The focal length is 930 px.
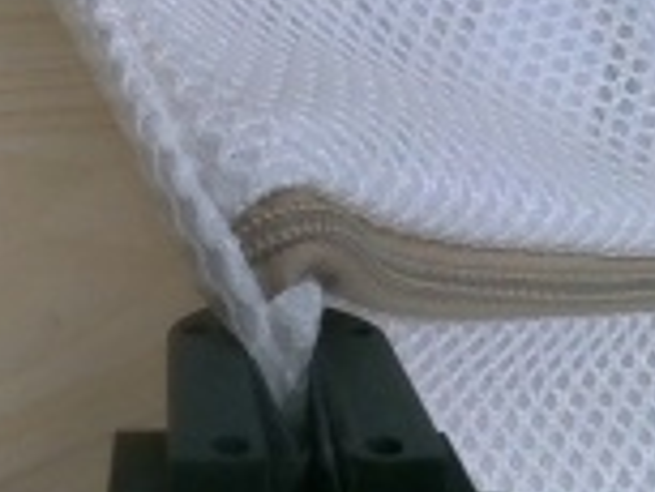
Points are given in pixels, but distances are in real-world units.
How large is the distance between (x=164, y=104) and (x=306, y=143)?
0.040 m

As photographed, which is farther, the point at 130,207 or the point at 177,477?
the point at 130,207

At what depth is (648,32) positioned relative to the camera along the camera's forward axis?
24.1 centimetres

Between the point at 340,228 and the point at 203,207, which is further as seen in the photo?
the point at 340,228

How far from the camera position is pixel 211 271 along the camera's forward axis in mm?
109

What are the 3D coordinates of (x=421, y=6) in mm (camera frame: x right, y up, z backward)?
(19, 52, -214)

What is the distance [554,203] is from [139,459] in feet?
0.409

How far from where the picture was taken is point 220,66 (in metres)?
0.168

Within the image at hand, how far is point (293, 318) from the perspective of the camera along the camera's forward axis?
10.8 centimetres

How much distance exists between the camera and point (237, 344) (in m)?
0.104

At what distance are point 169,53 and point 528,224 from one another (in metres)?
0.075

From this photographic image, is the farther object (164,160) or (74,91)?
(74,91)

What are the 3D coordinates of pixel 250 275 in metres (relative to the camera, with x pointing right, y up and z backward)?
(-0.010, -0.004, -0.112)

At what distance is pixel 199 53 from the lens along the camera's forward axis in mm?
167

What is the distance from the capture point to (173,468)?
7.6cm

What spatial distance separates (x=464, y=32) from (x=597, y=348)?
75mm

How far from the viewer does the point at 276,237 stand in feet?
0.426

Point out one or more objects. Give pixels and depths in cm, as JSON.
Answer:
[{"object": "closed zipper", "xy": [597, 271], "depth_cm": 19.5}]
